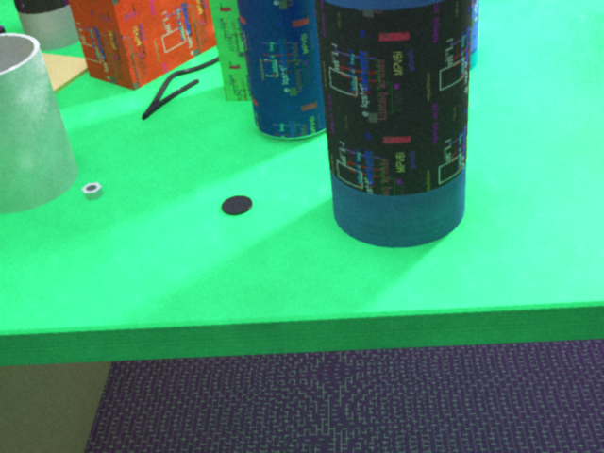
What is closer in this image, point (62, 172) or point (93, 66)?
point (62, 172)

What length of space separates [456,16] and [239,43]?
267 millimetres

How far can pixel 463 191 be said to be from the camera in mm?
492

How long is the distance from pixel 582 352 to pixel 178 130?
919 millimetres

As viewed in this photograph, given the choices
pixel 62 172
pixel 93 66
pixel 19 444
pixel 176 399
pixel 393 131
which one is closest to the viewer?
pixel 393 131

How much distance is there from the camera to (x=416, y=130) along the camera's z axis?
436mm

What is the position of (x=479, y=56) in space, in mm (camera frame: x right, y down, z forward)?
(160, -154, 696)

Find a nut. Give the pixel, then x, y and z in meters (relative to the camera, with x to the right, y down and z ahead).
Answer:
(92, 192), at (-0.152, -0.025, 0.562)

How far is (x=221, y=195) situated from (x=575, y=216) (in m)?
0.241

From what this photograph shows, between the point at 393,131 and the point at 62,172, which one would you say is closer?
the point at 393,131

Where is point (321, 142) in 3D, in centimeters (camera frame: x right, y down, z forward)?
(1.5, -6.6, 60.1)

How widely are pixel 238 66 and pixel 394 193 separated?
246 millimetres

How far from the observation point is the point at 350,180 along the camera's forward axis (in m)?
0.471

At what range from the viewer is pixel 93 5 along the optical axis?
0.676 m

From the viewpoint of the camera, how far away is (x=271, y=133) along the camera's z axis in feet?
1.983

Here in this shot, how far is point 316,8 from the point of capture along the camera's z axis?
0.429 metres

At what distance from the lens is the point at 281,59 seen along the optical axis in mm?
562

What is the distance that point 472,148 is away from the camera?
1.876 feet
